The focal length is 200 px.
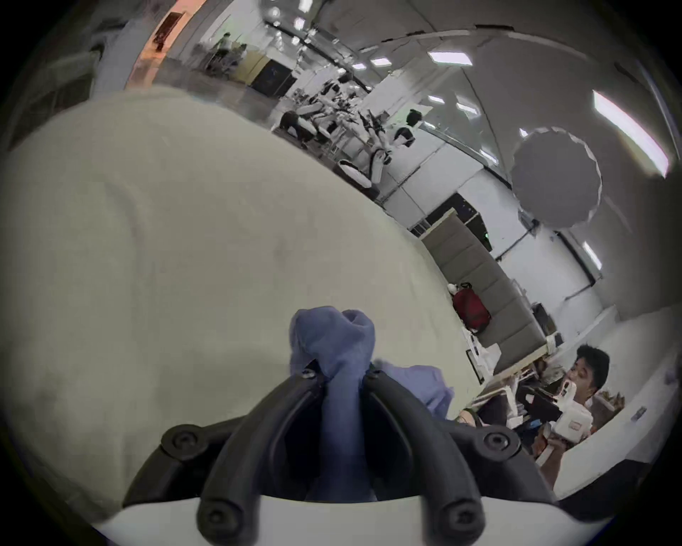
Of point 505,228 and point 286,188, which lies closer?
point 286,188

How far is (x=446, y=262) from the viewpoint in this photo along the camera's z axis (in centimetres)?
128.6

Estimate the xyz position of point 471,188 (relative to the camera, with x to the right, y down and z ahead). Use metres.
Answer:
(4.977, -3.279, 6.260)

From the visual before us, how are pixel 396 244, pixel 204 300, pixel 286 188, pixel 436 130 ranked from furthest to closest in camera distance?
1. pixel 436 130
2. pixel 396 244
3. pixel 286 188
4. pixel 204 300

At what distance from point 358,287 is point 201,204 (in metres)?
0.340

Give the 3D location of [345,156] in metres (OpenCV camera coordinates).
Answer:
(0.107, -2.998, 4.633)

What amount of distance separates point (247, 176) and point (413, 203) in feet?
10.250

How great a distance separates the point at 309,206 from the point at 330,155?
4096 mm

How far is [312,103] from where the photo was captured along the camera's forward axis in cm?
271.5

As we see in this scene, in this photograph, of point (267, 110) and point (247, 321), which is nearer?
point (247, 321)

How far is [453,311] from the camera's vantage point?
0.917m

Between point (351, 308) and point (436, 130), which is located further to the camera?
point (436, 130)

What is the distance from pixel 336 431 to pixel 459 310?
1.103 meters

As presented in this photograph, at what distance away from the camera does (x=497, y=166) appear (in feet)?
18.068

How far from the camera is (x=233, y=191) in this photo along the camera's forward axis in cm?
33.8

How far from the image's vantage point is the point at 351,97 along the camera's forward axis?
350.9 cm

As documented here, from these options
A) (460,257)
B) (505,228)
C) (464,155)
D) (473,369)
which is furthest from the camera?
(505,228)

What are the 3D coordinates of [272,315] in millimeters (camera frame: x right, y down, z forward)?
(-88, 53, 245)

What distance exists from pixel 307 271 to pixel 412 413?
0.999 feet

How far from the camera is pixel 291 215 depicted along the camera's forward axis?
16.80 inches

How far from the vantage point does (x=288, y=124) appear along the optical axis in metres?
2.766

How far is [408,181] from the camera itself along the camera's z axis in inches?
127.52

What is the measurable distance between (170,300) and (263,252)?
6.43 inches
